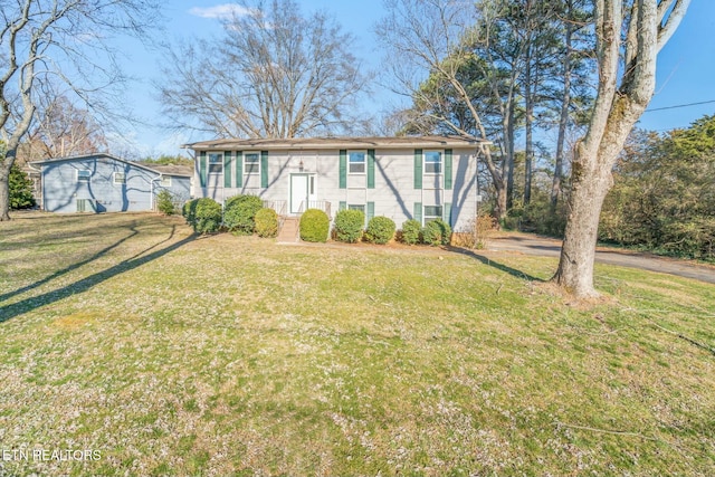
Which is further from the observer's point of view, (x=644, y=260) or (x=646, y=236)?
(x=646, y=236)

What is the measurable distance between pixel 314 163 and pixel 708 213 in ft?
51.2

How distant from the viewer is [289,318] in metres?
4.61

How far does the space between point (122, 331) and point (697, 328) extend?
27.5 feet

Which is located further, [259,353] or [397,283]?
[397,283]

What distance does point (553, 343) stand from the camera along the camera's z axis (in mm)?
4152

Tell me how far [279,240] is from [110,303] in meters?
6.84

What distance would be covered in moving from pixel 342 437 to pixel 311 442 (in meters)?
0.25

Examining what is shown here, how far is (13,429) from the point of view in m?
2.36

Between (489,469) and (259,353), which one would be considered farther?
(259,353)

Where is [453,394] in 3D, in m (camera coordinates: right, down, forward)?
(0.95, 1.56, 3.02)

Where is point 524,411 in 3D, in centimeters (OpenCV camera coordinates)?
(156, 162, 282)

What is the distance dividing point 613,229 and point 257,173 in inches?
679

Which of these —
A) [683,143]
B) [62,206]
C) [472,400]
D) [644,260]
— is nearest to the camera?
[472,400]

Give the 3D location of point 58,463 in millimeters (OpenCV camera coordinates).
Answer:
(-2103, 1580, 2131)

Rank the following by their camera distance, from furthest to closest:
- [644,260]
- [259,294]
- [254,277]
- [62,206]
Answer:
[62,206] → [644,260] → [254,277] → [259,294]

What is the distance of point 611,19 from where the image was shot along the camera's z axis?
5.20 meters

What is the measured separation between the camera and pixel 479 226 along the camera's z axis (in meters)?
12.4

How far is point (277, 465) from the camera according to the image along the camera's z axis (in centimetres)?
217

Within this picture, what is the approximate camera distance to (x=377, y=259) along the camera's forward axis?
888 cm

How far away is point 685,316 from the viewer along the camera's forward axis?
5145 millimetres

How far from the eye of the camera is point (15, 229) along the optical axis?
11.7 m

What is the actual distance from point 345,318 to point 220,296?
2.37 m
